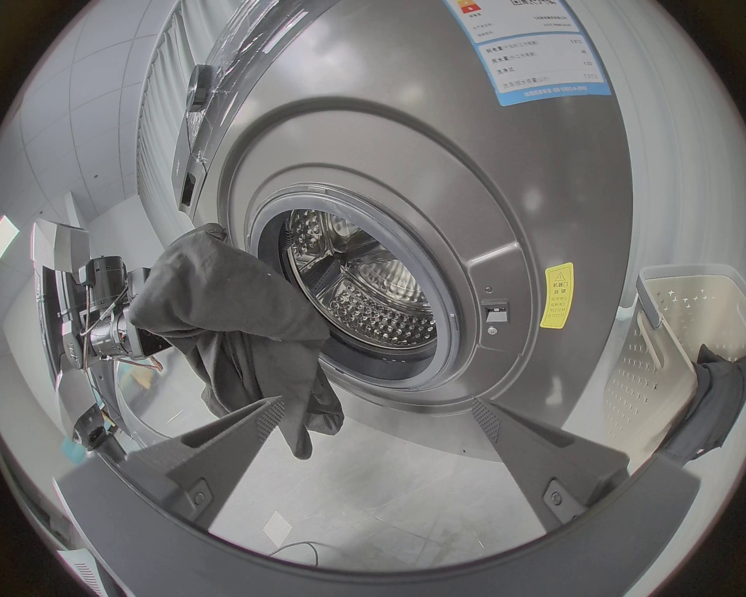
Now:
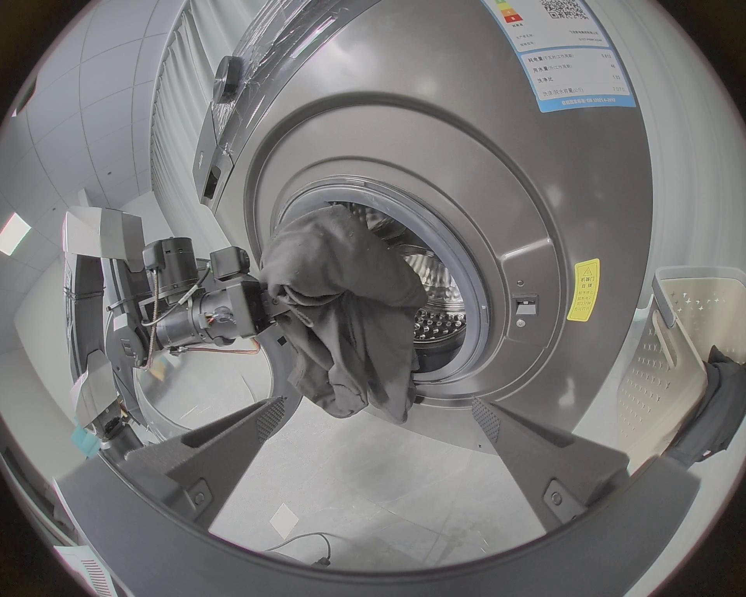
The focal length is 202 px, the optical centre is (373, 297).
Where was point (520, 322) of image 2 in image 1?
[491, 329]
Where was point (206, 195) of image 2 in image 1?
[184, 202]
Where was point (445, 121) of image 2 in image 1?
[402, 122]
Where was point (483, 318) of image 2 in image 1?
[452, 325]
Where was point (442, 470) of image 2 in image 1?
[428, 475]
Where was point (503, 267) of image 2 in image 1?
[470, 274]
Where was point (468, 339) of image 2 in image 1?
[440, 347]
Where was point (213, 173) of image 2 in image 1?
[190, 180]
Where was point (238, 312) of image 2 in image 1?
moved
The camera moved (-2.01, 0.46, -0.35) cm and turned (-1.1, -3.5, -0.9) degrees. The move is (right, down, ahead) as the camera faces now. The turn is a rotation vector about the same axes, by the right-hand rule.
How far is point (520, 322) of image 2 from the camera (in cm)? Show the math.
Match in image 1: (491, 329)
Lens distortion: too large to triangulate
Depth by eye ≈ 15.8 cm
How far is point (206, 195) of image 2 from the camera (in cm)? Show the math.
Match in image 1: (184, 202)
Lens distortion: too large to triangulate
Depth by eye ≈ 29.9 cm
